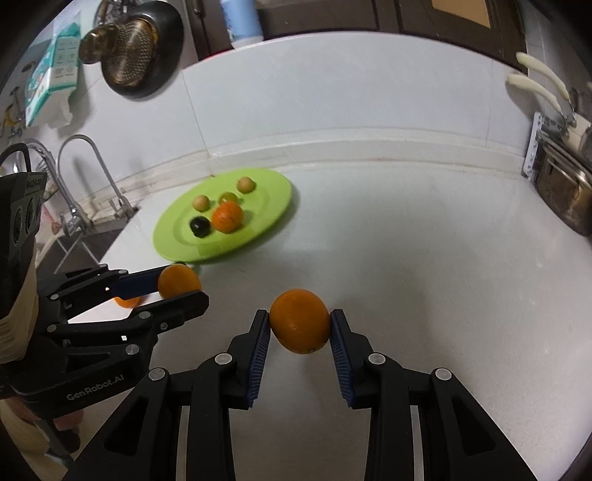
Prompt: If this photo were mirrored by mistake, on which side of the dark fruit @ [200, 226] would the orange @ [299, 316] appear, left or right?
Response: left

Prompt: Sweeping the dark fruit @ [200, 226] farther from the orange @ [299, 316]: fingers go on which side of the dark fruit @ [200, 226], right or left, in the camera view?
Response: right

Prompt: If y counts upward from the bottom of the image, does min(y of the orange @ [299, 316], y of the dark fruit @ [200, 226]) equal the y of the orange @ [299, 316]?
Response: yes

Prompt: Picture a shutter sliding up over the image from the bottom. Which gets covered first: the dark fruit @ [200, 226] or the orange @ [299, 316]?
Response: the orange

Prompt: First claim: the dark fruit @ [200, 226] is not nearer the camera than the orange @ [299, 316]. Second claim: the orange @ [299, 316] is not nearer the camera than the dark fruit @ [200, 226]. Which is accurate, the first claim or the second claim?
Response: the first claim

